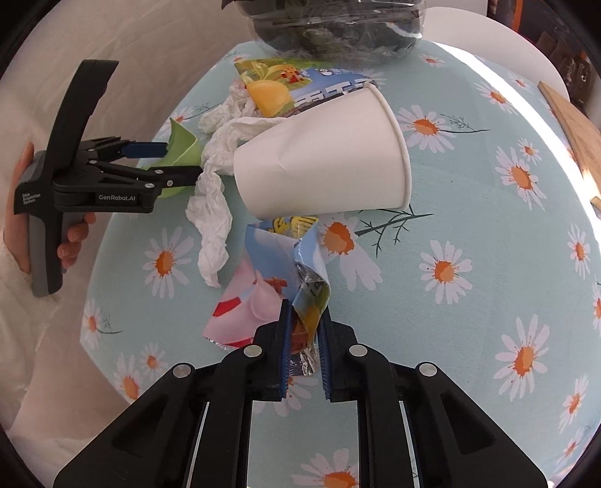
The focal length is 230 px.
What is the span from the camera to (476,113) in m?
0.158

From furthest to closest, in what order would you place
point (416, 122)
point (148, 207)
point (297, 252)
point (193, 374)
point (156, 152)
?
point (156, 152) > point (416, 122) > point (148, 207) > point (297, 252) > point (193, 374)

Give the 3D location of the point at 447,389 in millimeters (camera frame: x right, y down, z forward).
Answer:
(47, 45, 53)

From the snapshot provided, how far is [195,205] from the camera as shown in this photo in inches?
6.94

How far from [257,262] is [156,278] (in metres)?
0.113

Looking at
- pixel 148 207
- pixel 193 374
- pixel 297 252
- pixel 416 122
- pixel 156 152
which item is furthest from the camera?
pixel 156 152

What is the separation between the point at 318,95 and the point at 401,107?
9.0cm

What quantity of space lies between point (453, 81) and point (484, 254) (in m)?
0.224

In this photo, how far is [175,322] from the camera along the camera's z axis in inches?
6.35

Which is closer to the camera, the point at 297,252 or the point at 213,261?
the point at 297,252

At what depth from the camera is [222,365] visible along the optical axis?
6.9 cm

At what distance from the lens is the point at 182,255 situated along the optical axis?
17.9 centimetres

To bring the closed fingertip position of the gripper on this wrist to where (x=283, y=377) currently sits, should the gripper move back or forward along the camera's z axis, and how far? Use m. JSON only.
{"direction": "back", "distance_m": 0.060}

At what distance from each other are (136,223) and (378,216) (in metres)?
0.243

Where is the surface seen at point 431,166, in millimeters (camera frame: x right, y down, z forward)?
(103, -65, 152)

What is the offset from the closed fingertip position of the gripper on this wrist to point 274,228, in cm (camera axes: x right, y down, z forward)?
(-1.6, -4.9, 0.6)

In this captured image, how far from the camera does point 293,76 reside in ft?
0.501

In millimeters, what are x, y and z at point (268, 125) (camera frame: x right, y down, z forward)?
(-23, -92, 153)

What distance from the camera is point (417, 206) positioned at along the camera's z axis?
14.6cm

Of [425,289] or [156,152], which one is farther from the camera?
[156,152]

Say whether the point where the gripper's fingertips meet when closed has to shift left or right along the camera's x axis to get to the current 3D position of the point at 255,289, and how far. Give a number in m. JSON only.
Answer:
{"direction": "left", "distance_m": 0.028}

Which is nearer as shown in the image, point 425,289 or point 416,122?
point 425,289

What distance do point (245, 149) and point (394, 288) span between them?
12.3cm

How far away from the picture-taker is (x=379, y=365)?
2.67 inches

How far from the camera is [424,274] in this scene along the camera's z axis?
132 millimetres

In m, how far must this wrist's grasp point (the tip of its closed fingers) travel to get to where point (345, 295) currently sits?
0.030

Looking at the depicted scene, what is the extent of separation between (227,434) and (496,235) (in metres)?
0.191
